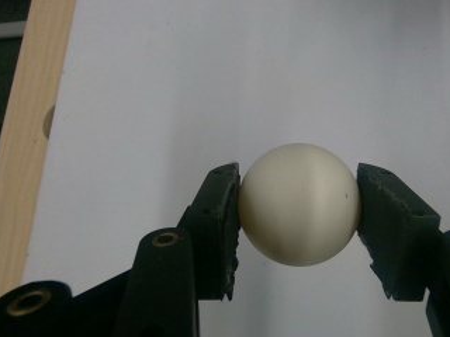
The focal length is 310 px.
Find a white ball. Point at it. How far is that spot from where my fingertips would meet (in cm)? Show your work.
Where the fingertips would meet: at (297, 188), depth ≈ 11.4 cm
White ball: at (298, 200), depth ≈ 7.9 cm
Ahead = object depth - fingertip depth = 7.9 - 11.4 = -3.5 cm
Right of the fingertips ≈ -0.3 cm
Down from the fingertips ≈ 0.1 cm
Straight-line distance = √(ahead² + right² + down²) = √((-3.5)² + (-0.3)² + 0.1²) = 3.5 cm
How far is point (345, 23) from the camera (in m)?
0.289
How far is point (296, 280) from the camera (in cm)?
25.1
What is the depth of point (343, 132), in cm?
26.7
